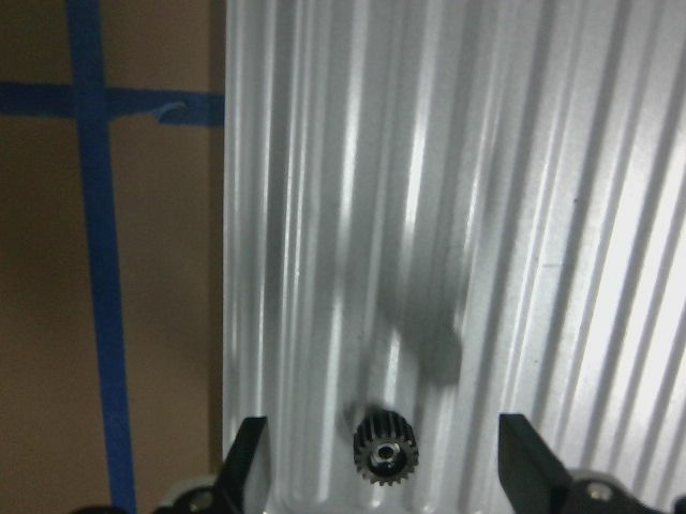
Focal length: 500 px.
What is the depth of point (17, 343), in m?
0.176
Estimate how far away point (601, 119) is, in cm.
14.6
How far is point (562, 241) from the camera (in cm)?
15.7
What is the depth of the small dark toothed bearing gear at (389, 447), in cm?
16.9
